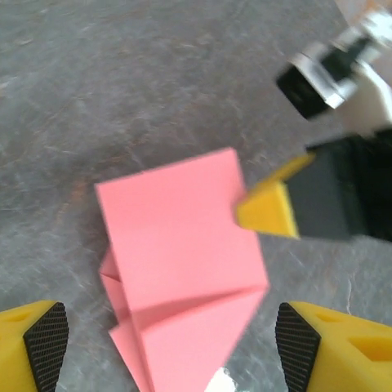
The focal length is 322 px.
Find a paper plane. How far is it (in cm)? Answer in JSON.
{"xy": [179, 245], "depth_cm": 21.3}
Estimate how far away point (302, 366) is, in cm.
7.8
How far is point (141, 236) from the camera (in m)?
0.21
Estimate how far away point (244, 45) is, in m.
0.41
